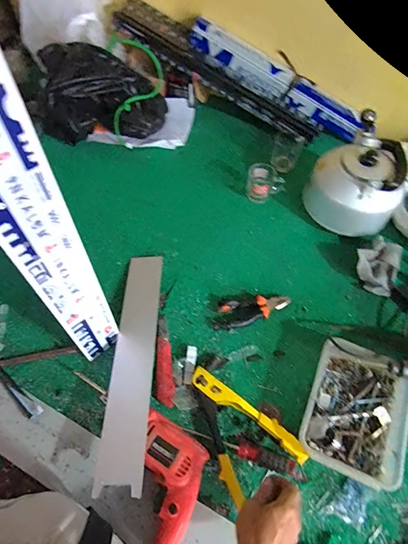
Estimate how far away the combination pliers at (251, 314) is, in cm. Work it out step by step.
Edge pixels: (218, 317), (289, 304)
Physical size across the view ≈ 15.9 cm
Size in the image = √((289 − 218)² + (317 − 304)²) = 72 px
Focal length ≈ 340 px
Depth = focal length × physical size ÷ size in the image = 340 × 15.9 ÷ 72 = 75.1 cm
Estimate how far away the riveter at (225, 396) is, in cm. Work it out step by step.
Edge pixels: (197, 366), (240, 509)
Physical size across the view ≈ 27.2 cm
Size in the image = √((240 − 197)² + (509 − 366)²) = 149 px
Depth = focal length × physical size ÷ size in the image = 340 × 27.2 ÷ 149 = 62.1 cm
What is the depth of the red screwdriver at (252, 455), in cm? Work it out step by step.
Edge pixels: (185, 428), (306, 477)
Physical size across the view ≈ 23.0 cm
Size in the image = √((306 − 185)² + (477 − 428)²) = 131 px
Depth = focal length × physical size ÷ size in the image = 340 × 23.0 ÷ 131 = 59.7 cm
